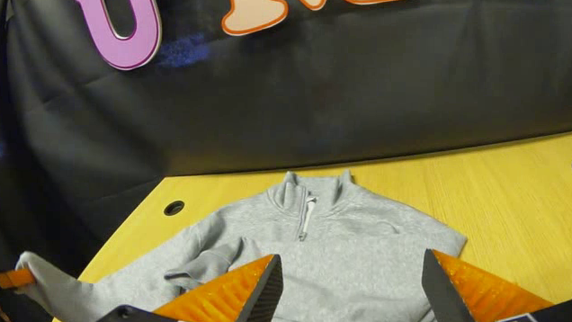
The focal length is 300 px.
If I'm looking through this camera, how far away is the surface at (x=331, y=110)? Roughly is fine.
About 0.53m

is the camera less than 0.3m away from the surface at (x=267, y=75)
No

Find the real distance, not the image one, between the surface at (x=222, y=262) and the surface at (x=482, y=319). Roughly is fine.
About 0.40m

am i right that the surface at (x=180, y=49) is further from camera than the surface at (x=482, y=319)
Yes

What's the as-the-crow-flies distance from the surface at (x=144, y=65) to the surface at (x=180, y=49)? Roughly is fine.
About 0.09m

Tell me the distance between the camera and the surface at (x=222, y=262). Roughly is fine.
About 0.42m

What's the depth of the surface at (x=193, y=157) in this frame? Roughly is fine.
About 0.68m

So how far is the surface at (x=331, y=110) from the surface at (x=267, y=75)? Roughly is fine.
About 0.14m

